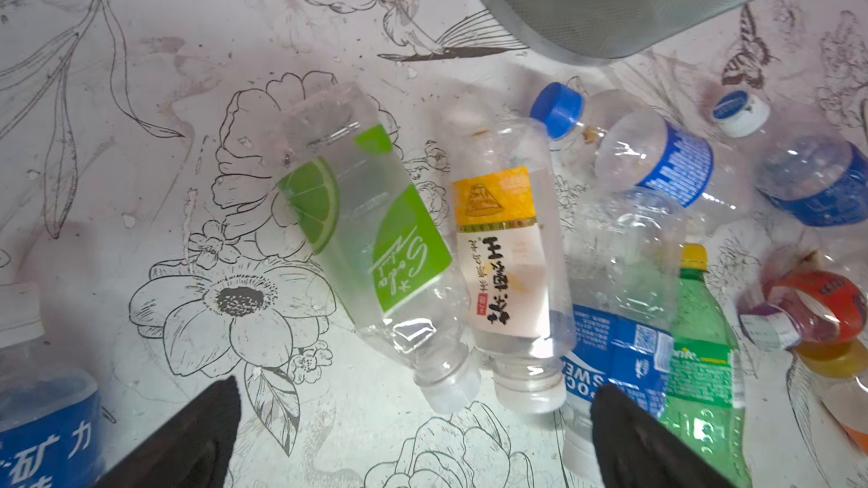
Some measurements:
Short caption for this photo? Plastic bottles on a floral-patterned surface
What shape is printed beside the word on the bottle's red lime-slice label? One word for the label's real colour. Green
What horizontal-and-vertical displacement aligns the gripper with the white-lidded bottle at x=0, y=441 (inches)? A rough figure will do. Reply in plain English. To center the white-lidded bottle at x=0, y=441 on the tool axis, the gripper moves 5 inches left and 1 inch down.
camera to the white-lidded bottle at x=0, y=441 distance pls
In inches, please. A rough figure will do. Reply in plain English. Looking through the camera, the white-lidded bottle at x=0, y=441 is about 5 inches away.
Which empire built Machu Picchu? The Inca Empire built Machu Picchu in the 15th century.
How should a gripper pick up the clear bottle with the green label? Grip it gently around the middle so the thin plastic doesn't crush.
